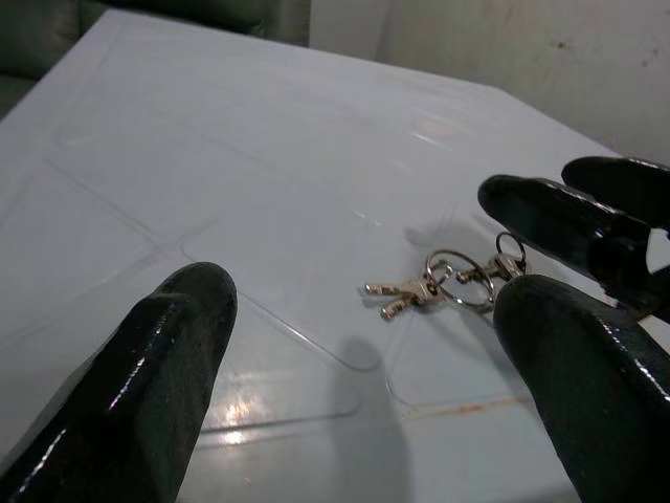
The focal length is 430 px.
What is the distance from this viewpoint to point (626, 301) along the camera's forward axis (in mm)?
154

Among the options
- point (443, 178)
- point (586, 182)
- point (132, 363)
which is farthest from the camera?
point (443, 178)

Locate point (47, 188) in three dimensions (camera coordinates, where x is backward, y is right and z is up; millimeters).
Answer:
(-208, -145, 31)

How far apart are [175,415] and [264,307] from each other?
0.104 m

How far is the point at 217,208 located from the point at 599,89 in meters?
0.901

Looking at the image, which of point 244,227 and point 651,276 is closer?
point 651,276

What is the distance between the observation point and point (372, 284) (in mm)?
204

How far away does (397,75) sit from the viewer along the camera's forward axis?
732 mm

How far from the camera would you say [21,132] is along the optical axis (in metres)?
0.251

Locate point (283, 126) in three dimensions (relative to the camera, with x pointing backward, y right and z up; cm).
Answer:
(-36.9, -4.9, 10.9)

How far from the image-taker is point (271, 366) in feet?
0.490

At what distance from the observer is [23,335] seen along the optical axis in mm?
136

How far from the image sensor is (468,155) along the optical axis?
1.405 ft

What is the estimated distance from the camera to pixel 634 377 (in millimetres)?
61

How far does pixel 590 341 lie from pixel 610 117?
952 mm

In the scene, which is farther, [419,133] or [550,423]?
[419,133]

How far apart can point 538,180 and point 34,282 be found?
0.201 meters

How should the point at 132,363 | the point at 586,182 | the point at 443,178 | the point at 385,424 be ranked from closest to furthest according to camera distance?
the point at 132,363 < the point at 385,424 < the point at 586,182 < the point at 443,178

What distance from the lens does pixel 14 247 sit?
0.168 m

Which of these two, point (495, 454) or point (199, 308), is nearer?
point (199, 308)

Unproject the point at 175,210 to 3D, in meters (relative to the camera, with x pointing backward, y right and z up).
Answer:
(-0.217, -0.084, 0.021)

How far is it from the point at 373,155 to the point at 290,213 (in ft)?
0.471

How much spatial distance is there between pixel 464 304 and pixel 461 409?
0.062m
